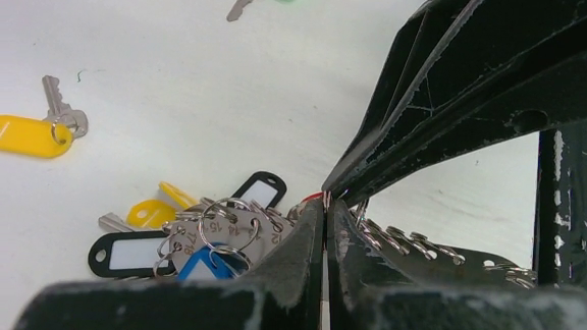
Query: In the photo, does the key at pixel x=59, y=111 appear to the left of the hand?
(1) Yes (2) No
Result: (1)
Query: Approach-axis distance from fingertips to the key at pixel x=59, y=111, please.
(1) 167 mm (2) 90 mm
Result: (2)
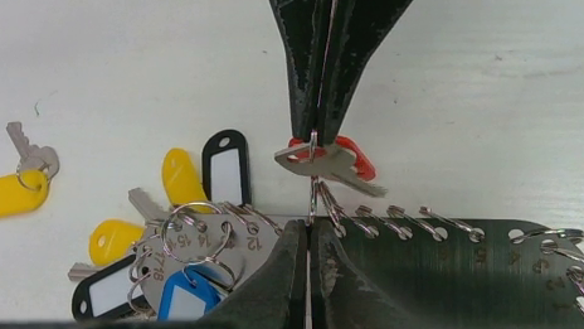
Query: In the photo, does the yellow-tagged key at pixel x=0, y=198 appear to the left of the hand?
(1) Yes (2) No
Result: (1)
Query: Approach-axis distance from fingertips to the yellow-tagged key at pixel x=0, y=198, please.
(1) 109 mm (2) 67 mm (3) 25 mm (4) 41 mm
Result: (2)
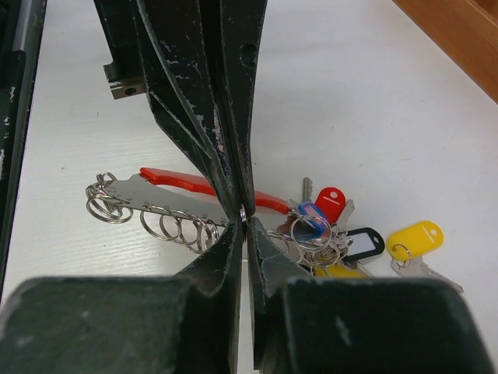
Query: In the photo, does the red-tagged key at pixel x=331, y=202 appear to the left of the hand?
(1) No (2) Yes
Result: (1)
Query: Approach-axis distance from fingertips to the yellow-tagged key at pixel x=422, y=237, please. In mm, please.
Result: 35 mm
